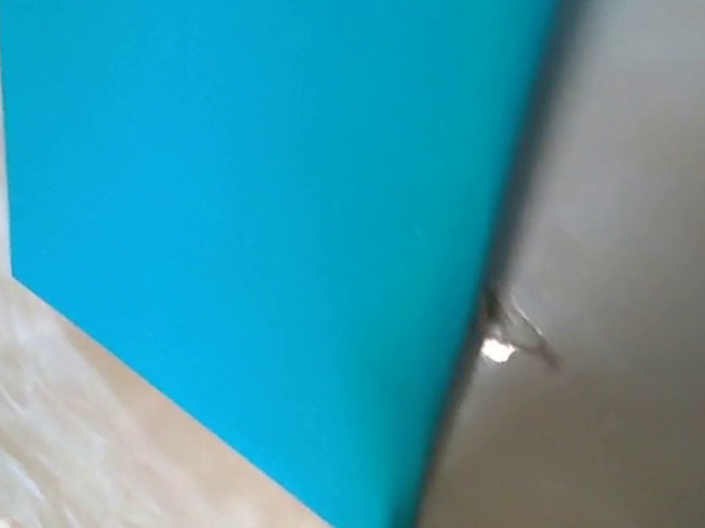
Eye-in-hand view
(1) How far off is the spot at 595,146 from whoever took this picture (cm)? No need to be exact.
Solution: Maybe 6 cm.
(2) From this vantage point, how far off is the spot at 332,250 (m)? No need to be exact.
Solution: Roughly 0.08 m from the viewpoint.
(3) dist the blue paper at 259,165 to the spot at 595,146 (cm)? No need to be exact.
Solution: I get 4 cm.
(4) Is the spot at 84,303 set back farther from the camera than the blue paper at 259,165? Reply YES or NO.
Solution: YES
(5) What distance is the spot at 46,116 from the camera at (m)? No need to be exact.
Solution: 0.11 m from the camera.
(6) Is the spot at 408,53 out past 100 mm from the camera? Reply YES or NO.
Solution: NO
